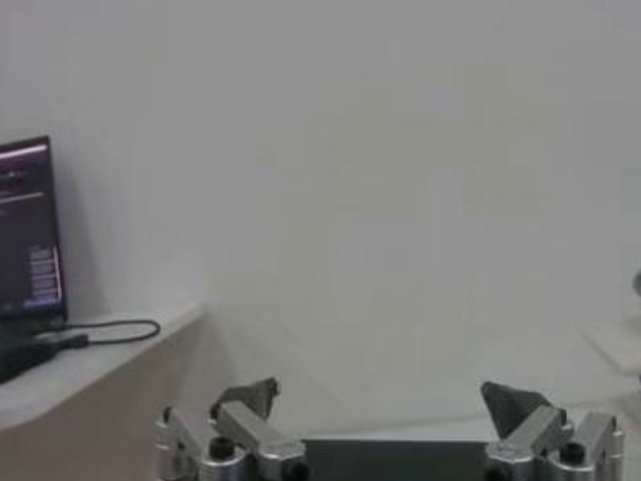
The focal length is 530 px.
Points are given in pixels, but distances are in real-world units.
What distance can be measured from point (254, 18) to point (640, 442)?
62.1 cm

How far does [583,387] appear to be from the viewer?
645 mm

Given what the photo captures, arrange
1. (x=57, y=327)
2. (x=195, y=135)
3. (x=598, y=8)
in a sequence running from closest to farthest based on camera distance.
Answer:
(x=598, y=8), (x=57, y=327), (x=195, y=135)

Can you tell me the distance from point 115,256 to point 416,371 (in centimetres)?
44.1

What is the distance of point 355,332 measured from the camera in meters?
0.70

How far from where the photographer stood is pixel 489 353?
667 mm

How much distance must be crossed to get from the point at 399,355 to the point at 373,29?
1.353ft

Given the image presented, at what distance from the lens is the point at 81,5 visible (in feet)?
2.42

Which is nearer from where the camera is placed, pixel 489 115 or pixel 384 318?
pixel 489 115

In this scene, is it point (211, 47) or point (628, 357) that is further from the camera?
point (211, 47)

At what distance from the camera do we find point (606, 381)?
0.64 meters

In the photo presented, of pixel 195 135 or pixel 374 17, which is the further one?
pixel 195 135

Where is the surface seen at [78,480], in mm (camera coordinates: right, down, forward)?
(-362, 360, 813)

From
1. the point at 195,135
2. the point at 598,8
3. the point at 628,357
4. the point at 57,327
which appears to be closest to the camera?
the point at 628,357

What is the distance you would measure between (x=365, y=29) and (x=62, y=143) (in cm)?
43.8

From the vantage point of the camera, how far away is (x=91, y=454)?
31.58 inches

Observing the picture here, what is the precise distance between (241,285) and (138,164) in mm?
214

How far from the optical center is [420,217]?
66.9 cm

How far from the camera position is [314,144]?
68.8cm

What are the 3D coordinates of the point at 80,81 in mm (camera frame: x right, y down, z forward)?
(-321, -212, 747)

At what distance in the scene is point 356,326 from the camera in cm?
70.0

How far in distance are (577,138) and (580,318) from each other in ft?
0.72

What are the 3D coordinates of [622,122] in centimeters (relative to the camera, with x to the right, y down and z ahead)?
(35.8, -14.0, 60.7)
